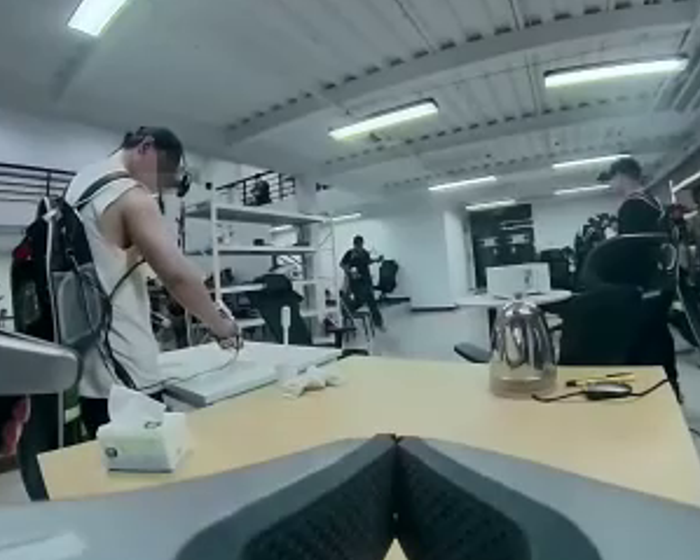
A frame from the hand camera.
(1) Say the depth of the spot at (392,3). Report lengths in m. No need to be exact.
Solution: around 2.00 m
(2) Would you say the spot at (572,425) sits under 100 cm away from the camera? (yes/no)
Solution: yes
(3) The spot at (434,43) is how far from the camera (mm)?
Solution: around 2452 mm
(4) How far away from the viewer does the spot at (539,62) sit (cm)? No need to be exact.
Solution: around 257 cm
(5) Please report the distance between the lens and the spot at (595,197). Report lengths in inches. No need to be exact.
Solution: around 160 in
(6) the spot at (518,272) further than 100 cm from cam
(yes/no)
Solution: yes
